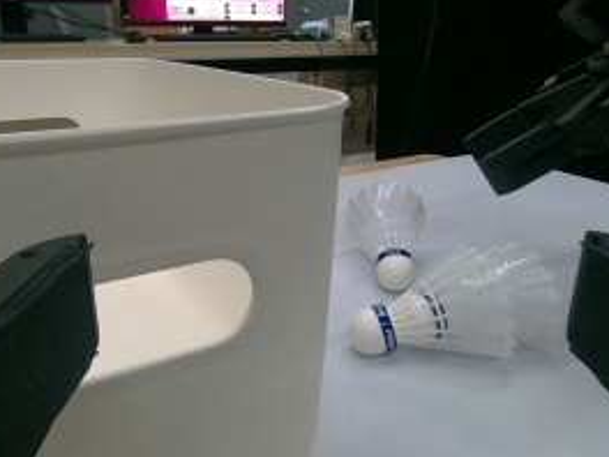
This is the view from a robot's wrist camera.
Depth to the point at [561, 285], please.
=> 36.2 centimeters
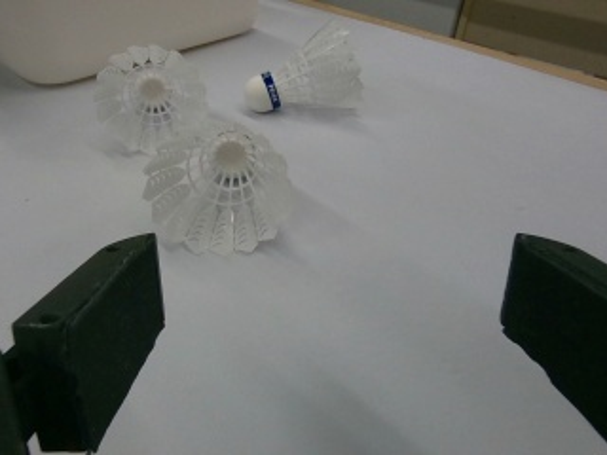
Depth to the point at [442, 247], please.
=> 20.2 centimeters
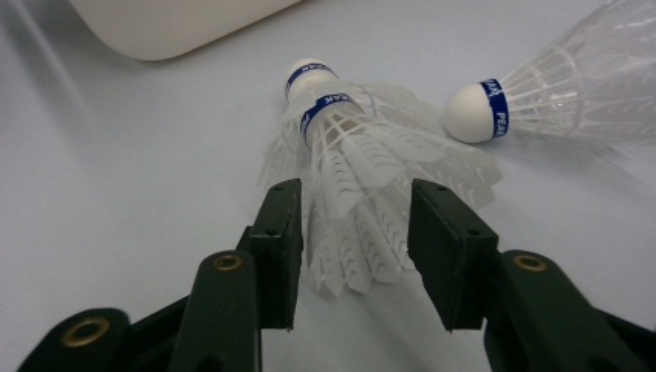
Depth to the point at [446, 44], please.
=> 19.7 centimeters
